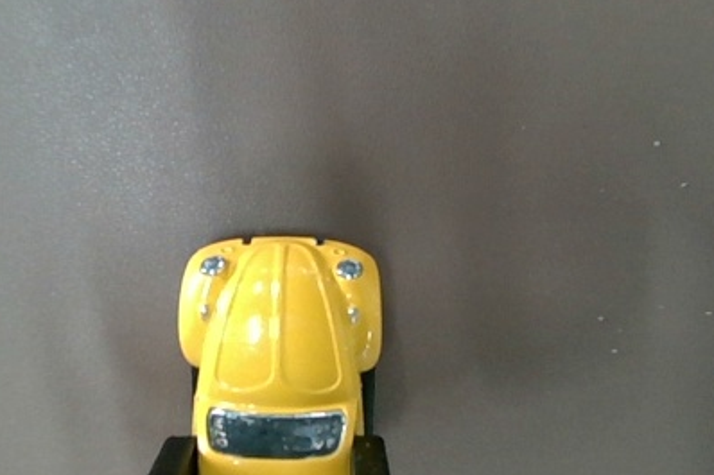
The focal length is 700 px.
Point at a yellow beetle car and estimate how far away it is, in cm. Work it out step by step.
Location: (280, 312)
Endpoints: (194, 435), (354, 435)
Size in the image = 354 − 194 = 160 px
Real size ≈ 3.3 cm
Distance from the camera = focal length × real size ÷ size in the image = 700 × 3.3 ÷ 160 = 14.4 cm
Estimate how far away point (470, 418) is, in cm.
18.5
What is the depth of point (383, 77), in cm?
17.2
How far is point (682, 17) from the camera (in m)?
0.172
